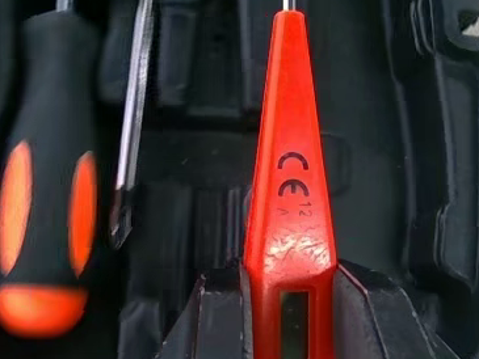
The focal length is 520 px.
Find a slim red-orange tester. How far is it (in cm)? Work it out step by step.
Location: (290, 261)
Endpoints: (247, 241), (332, 241)
Apparent size = 332 - 247 = 85 px
Real size: about 1.6 cm
Depth = focal length * real size / apparent size = 520 * 1.6 / 85 = 9.8 cm
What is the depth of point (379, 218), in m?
0.15
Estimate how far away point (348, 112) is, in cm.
15.6
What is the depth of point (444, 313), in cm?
13.8
